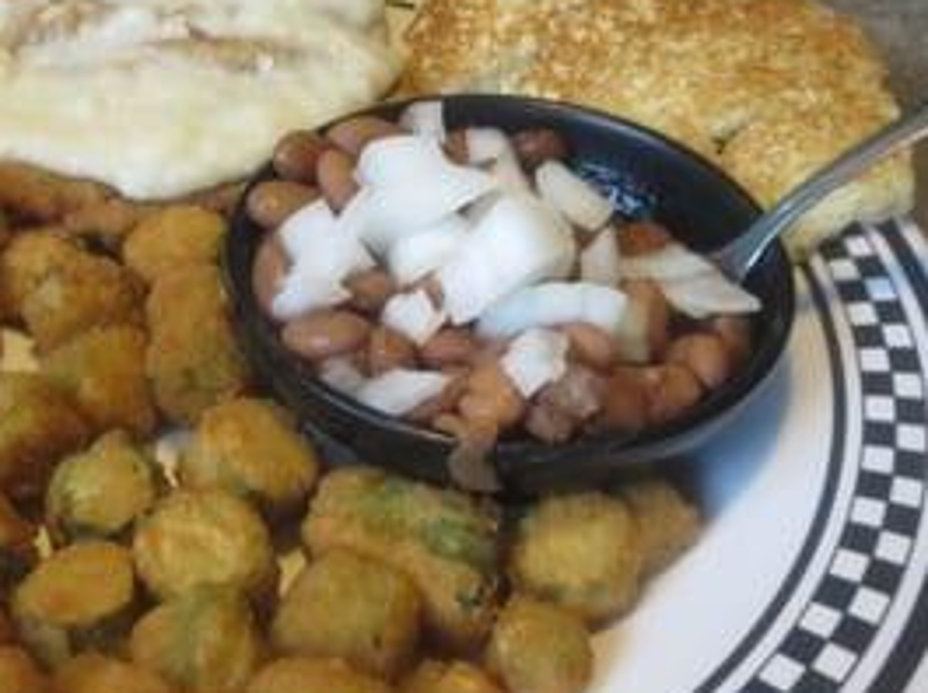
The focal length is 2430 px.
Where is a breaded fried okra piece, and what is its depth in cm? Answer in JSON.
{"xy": [414, 544], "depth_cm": 41.1}
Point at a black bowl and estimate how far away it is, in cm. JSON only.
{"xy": [639, 194], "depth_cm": 47.8}
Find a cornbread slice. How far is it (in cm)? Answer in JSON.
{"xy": [663, 50], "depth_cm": 51.2}
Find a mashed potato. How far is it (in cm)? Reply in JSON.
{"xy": [162, 50], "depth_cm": 50.3}
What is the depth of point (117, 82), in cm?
49.8
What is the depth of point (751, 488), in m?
0.431
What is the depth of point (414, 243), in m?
0.446
